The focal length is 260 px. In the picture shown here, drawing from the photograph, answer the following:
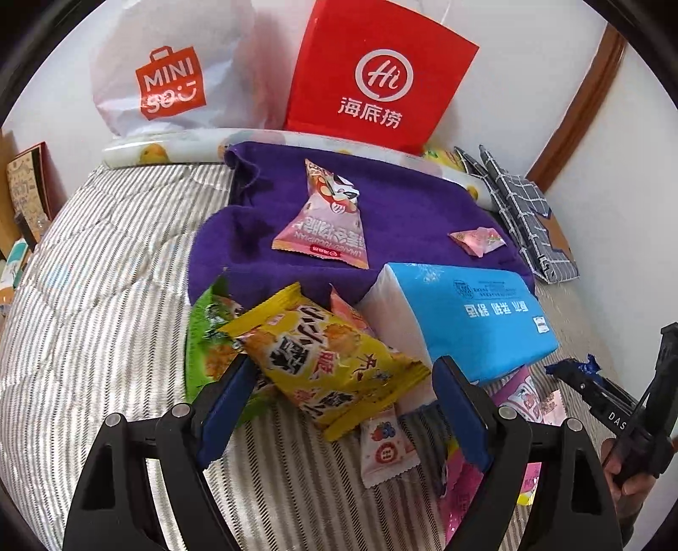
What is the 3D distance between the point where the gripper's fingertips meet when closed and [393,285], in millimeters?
52

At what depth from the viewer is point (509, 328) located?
0.149 metres

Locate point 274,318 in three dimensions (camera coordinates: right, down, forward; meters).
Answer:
(-0.030, 0.013, 0.110)

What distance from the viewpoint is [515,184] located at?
48.2 centimetres

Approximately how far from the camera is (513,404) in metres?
0.109

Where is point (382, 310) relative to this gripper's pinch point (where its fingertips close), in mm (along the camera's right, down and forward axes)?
(24, -21, 33)

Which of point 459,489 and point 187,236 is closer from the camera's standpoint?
point 459,489

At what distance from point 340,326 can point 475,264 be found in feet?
0.773

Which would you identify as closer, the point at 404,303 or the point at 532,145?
the point at 404,303

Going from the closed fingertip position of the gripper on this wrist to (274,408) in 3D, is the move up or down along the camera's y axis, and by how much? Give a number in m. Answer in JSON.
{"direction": "down", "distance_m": 0.034}

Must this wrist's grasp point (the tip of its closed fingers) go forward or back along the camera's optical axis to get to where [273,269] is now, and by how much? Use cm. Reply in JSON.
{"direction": "forward", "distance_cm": 2.0}

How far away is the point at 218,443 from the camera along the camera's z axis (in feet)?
0.217

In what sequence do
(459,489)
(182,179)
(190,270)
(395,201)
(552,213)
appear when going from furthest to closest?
1. (552,213)
2. (395,201)
3. (182,179)
4. (190,270)
5. (459,489)

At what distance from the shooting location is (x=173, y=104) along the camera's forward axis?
0.205 metres

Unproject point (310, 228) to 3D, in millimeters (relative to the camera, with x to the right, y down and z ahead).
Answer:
(-26, -46, 196)

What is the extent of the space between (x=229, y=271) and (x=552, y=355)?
1.162 feet

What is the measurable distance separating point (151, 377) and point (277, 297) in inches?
3.77

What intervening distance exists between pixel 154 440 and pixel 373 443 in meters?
0.107

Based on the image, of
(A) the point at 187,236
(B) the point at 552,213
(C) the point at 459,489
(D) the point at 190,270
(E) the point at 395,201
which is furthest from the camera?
(B) the point at 552,213

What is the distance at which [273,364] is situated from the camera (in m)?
0.098

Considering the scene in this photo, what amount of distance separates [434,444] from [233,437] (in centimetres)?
12.5

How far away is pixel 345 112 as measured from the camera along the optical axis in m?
0.312

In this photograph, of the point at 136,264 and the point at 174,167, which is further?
the point at 174,167

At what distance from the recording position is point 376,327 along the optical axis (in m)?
0.170

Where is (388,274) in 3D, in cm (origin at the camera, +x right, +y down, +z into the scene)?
(2.7, -0.8, 15.7)

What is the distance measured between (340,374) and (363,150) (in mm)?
304

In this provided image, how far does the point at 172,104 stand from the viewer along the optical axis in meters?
0.203
